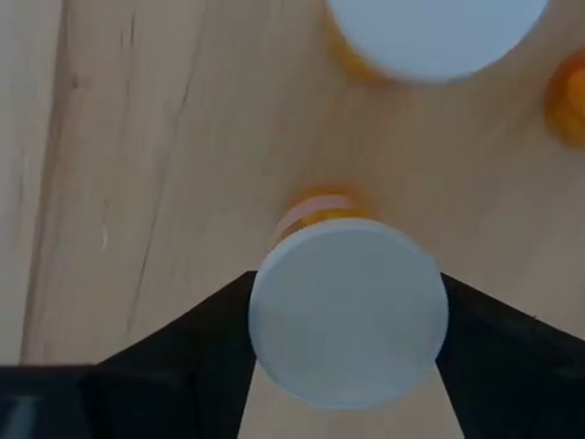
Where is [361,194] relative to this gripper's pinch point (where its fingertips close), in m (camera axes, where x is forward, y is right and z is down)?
(0.048, 0.013, -0.030)

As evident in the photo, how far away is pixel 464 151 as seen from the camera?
0.498 feet

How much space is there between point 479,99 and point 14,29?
20.3cm

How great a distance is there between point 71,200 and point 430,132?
176 millimetres

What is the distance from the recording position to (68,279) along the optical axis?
21.7cm

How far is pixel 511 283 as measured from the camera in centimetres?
17.3

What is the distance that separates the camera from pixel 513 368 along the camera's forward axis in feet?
0.211

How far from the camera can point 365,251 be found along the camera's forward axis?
0.270 feet

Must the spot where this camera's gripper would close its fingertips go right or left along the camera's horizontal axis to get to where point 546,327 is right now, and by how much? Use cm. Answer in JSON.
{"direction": "right", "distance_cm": 3.2}

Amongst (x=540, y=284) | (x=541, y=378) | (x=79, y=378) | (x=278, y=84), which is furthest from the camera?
(x=540, y=284)

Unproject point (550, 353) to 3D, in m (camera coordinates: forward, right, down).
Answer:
(0.061, 0.042, 0.022)

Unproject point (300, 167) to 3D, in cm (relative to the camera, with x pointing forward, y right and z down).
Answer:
(15.3, 0.3, -2.0)

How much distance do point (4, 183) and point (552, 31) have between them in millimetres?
253

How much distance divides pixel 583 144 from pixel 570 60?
31 mm

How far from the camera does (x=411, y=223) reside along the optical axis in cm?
16.0

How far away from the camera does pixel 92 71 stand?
0.186m

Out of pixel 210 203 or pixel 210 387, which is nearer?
pixel 210 387

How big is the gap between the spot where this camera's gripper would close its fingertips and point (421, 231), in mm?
67

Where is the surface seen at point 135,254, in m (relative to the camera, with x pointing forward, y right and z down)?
(0.212, -0.082, 0.018)

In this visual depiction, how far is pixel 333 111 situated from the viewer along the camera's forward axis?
5.80 inches

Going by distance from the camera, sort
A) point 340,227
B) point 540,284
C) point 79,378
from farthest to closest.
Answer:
point 540,284 → point 340,227 → point 79,378

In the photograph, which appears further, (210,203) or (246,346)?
(210,203)

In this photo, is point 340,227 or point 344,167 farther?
point 344,167

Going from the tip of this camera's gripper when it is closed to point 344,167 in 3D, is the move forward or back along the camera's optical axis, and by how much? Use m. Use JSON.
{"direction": "forward", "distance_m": 0.045}

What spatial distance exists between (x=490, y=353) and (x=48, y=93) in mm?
210

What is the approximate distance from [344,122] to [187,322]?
10.1cm

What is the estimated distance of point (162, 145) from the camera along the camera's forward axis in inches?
7.70
